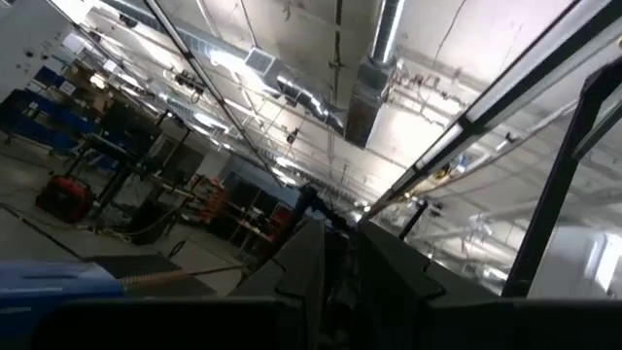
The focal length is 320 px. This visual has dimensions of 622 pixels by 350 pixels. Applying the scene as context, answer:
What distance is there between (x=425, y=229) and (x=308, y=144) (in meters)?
2.573

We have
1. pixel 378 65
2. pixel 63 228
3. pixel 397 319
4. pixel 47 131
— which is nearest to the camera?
pixel 397 319

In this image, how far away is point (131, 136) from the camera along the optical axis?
453.3 cm

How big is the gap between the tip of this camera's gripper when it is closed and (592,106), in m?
1.164

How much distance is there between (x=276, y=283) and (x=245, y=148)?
581.4cm

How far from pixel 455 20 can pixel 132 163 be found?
4.409 m

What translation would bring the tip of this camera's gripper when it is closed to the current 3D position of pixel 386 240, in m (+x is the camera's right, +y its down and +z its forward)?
(0.010, -0.002, -0.023)

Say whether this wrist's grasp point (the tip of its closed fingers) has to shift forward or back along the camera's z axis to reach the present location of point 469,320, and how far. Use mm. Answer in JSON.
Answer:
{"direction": "back", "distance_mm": 66}

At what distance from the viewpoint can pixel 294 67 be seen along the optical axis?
391.3cm

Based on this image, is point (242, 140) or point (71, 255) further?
point (242, 140)

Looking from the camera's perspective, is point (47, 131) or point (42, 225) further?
point (47, 131)

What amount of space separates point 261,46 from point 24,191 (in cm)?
340.1

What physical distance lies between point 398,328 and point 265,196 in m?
5.891

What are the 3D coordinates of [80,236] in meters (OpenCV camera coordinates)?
(-2.657, 0.668, 3.537)

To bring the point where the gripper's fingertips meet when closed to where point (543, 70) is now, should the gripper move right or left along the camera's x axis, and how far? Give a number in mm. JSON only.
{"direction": "right", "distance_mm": 1356}

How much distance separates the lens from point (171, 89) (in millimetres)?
5382

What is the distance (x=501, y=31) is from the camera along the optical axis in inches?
90.79

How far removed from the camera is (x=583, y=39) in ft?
5.234

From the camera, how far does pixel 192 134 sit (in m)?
5.464

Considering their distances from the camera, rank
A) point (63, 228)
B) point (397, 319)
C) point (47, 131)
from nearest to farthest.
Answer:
1. point (397, 319)
2. point (63, 228)
3. point (47, 131)

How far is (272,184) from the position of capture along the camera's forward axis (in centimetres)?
595.8

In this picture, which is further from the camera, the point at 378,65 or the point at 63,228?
the point at 63,228

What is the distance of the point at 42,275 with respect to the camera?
331 millimetres

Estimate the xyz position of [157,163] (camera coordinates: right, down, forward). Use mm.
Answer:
(-2562, -233, 5144)

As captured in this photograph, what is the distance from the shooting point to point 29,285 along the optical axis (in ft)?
1.008

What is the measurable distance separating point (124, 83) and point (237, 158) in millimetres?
2232

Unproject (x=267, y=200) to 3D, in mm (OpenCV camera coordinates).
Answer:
(-859, 424, 5873)
